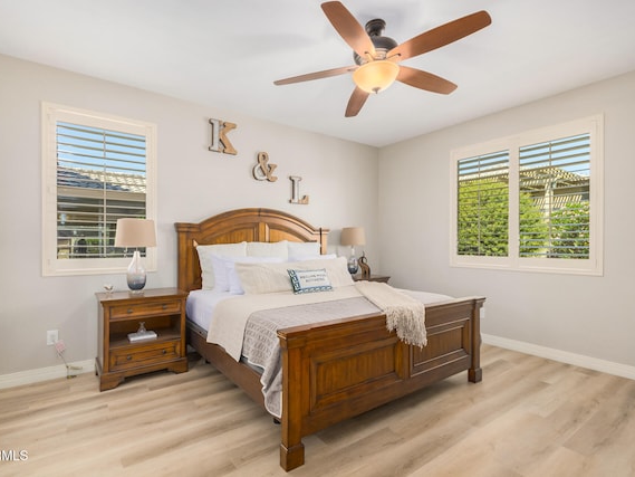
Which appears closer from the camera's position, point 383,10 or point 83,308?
point 383,10

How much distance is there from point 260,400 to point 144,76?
9.64 feet

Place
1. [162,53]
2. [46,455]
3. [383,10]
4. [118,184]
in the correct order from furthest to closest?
[118,184]
[162,53]
[383,10]
[46,455]

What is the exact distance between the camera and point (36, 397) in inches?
101

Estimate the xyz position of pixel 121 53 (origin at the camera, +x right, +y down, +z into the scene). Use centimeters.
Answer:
(-159, -149, 273)

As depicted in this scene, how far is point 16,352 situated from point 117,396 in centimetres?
100

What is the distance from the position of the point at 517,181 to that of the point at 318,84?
244 centimetres

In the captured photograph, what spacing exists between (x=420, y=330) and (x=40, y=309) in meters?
3.12

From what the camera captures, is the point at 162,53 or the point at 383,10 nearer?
the point at 383,10

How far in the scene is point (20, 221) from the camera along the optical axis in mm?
2803

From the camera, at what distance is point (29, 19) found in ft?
7.60

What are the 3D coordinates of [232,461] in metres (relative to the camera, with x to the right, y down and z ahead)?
(-0.47, 1.22, 1.87)

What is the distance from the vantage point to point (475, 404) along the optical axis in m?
2.59

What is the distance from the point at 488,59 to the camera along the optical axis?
2.89m

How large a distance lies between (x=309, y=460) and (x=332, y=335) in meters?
0.69

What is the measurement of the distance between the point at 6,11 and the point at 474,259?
4.84 meters

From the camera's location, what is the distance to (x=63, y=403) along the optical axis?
2.48 m

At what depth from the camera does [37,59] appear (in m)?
2.82

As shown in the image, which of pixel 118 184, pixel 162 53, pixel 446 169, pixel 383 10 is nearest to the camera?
pixel 383 10

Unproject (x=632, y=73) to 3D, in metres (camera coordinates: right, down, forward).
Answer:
(2.79, -1.47, 3.17)

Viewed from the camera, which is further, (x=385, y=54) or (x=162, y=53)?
(x=162, y=53)

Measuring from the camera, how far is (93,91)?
3126mm

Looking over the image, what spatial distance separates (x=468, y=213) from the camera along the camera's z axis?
14.4 ft
